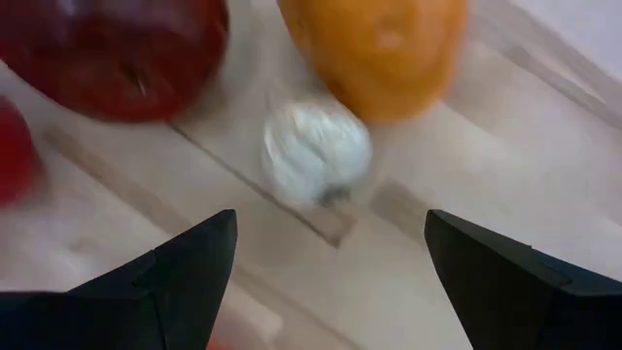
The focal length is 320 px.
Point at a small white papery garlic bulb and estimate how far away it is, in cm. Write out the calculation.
Pixel: (316, 158)
Edges: (265, 171), (364, 126)
Size in pixels = sqrt((364 - 265)^2 + (171 - 126)^2) = 109 px
Real size: about 4.1 cm
Depth = focal length * real size / size in pixels = 320 * 4.1 / 109 = 12.0 cm
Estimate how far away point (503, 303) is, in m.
0.071
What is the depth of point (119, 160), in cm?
15.7
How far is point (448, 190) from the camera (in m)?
0.150
